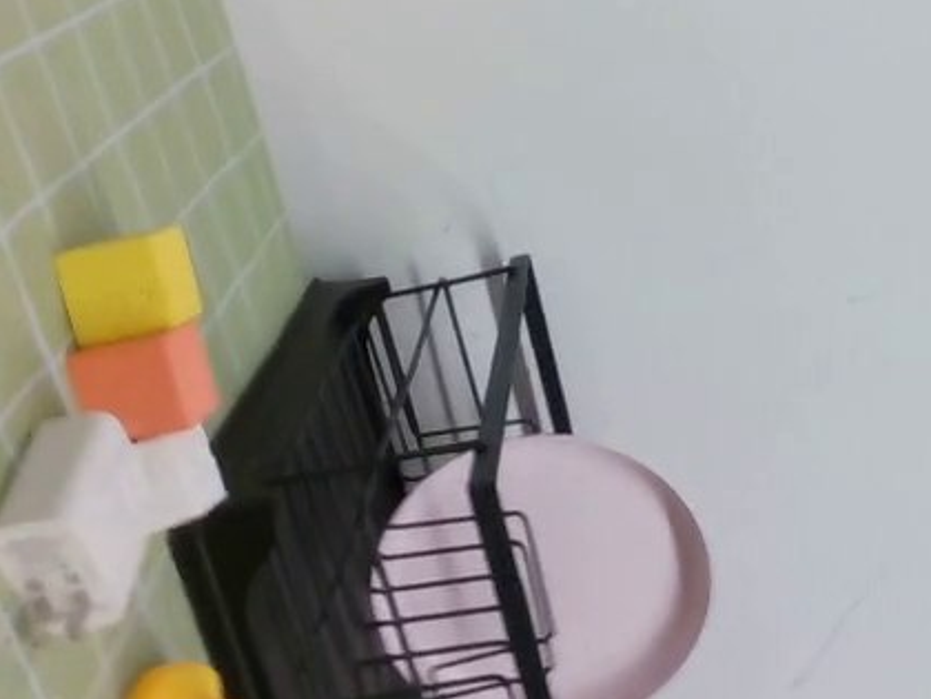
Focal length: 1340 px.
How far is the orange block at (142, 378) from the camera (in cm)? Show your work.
Real size: about 3.6 cm
Edge pixels: (133, 341), (156, 436)
Apparent size = sqrt((156 - 133)^2 + (436 - 341)^2) = 98 px
Distance from the camera = focal length * real size / apparent size = 1340 * 3.6 / 98 = 49.2 cm
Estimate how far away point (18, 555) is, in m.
0.412
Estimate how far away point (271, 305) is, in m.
0.721
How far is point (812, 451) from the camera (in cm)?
85.8
